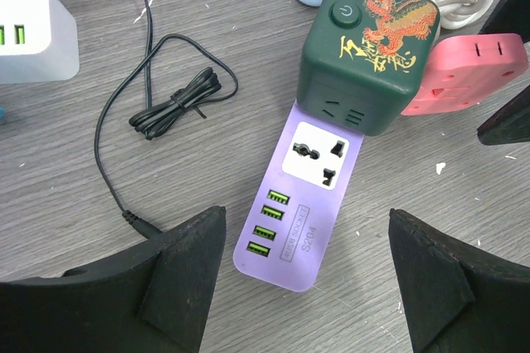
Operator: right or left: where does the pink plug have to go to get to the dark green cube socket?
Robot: left
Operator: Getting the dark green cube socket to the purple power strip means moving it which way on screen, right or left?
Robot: left
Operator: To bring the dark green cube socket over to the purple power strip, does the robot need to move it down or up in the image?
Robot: down
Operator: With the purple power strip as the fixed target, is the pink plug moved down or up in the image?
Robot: down
